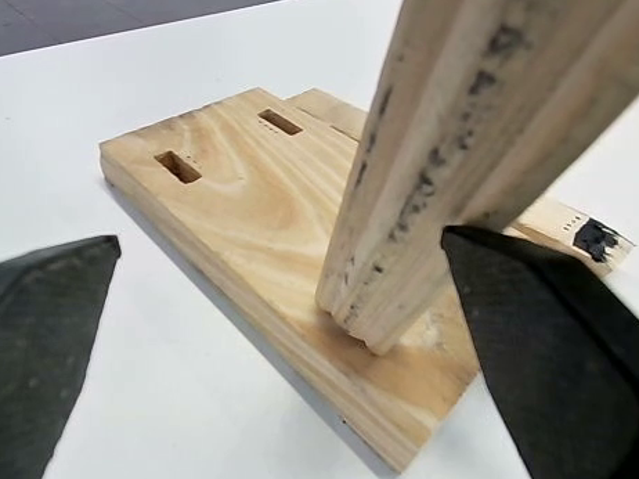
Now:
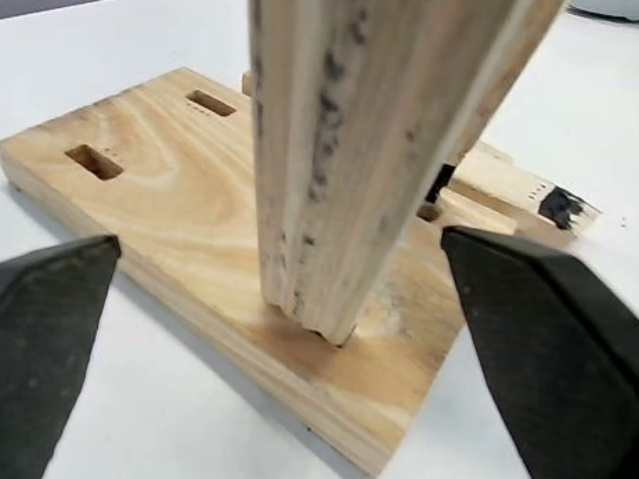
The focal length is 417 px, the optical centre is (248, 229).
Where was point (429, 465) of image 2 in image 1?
[447, 468]
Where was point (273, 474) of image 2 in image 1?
[306, 468]
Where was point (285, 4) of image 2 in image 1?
moved
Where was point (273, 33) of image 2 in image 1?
moved
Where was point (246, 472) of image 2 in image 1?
[283, 466]
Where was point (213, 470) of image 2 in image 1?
[254, 462]
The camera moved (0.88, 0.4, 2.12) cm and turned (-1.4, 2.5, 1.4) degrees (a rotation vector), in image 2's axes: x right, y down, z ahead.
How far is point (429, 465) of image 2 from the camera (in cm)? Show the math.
Same point in image 1: (447, 468)
Lens distortion: small
With the camera's turn undone = (447, 468) rotated by (1.4, -2.5, -1.4) degrees = (428, 446)
Shift in y = 446 − 465 = -19 px
Pixels from centre = 446 − 229 = 217 px
Depth = (focal length × move down − pixels from centre × move ahead) ÷ shift = (417 × 0.4 − 217 × 2.12) ÷ (-19) = (166.8 − 460.04) ÷ (-19) = -293.24 ÷ (-19) = 15.4 cm
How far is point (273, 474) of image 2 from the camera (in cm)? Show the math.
Same point in image 1: (306, 468)
Lens distortion: small
With the camera's turn undone = (306, 468) rotated by (1.4, -2.5, -1.4) degrees = (292, 452)
Shift in y = 452 − 474 = -22 px
Pixels from centre = 452 − 229 = 223 px
Depth = (focal length × move down − pixels from centre × move ahead) ÷ shift = (417 × 0.4 − 223 × 2.12) ÷ (-22) = (166.8 − 472.76) ÷ (-22) = -305.96 ÷ (-22) = 13.9 cm
